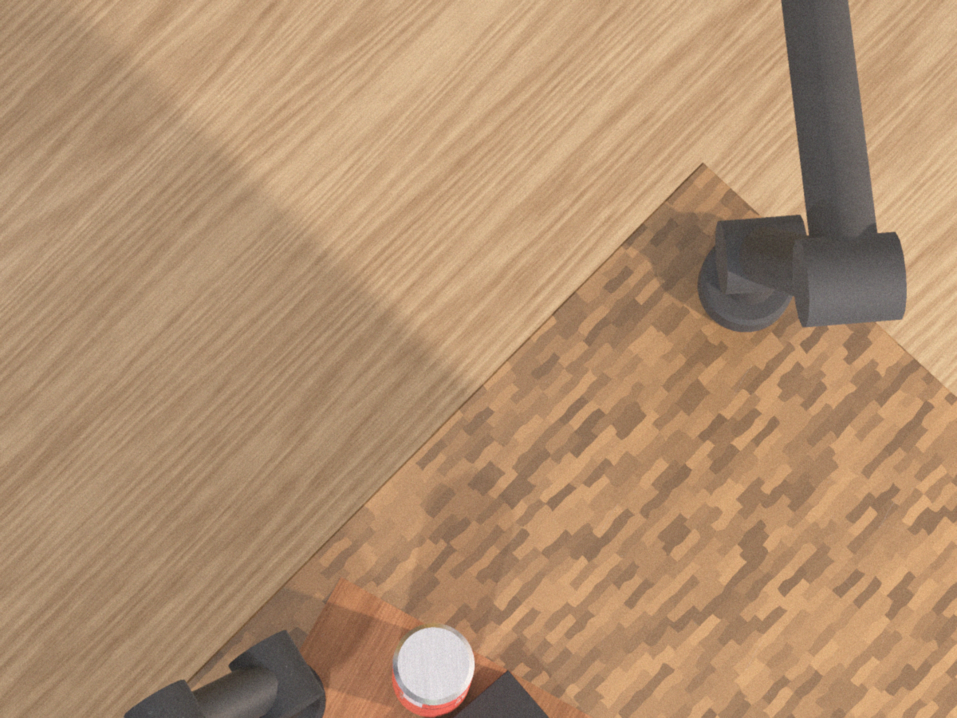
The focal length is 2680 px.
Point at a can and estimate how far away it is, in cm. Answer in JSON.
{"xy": [432, 669], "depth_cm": 214.9}
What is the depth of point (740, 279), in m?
2.216
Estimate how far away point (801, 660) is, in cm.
228.5
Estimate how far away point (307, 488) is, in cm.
313.1
